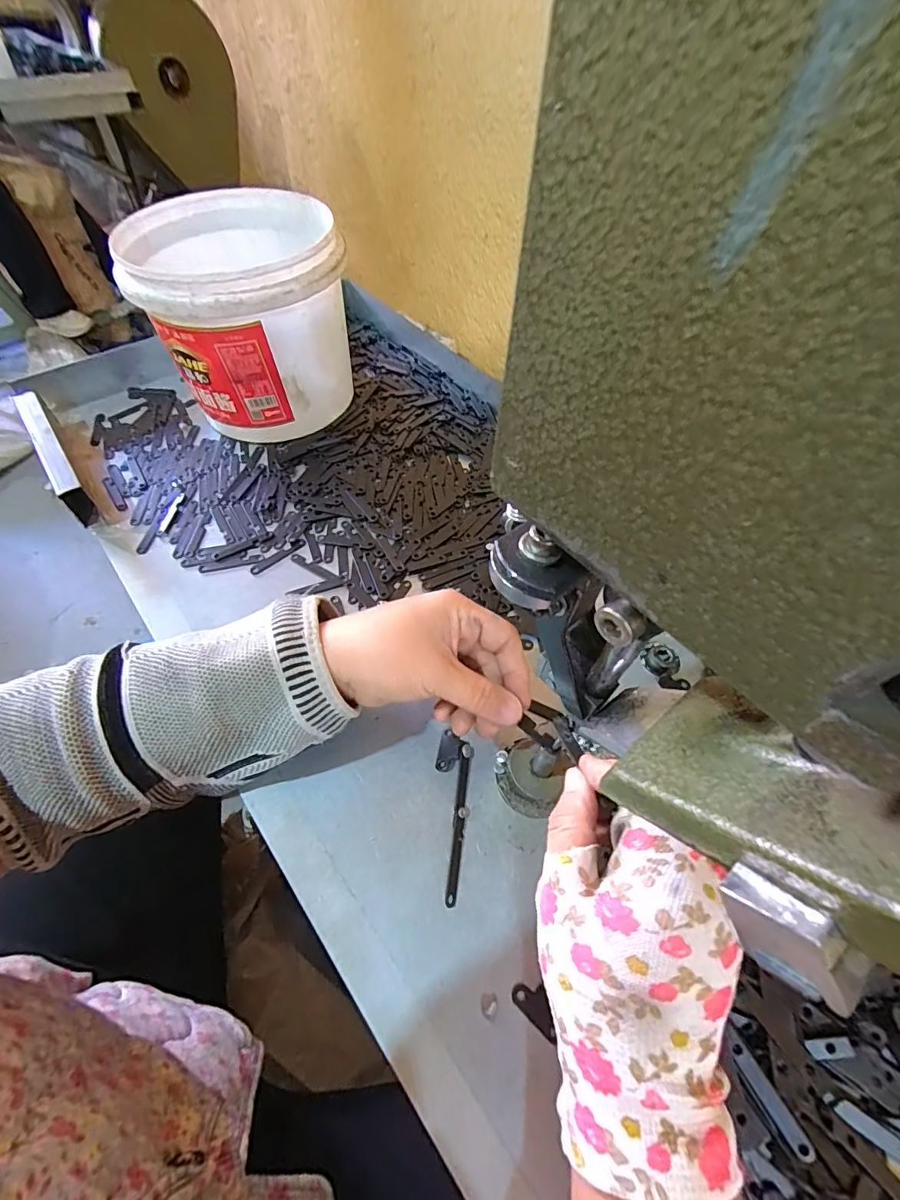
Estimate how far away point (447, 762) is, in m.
0.286
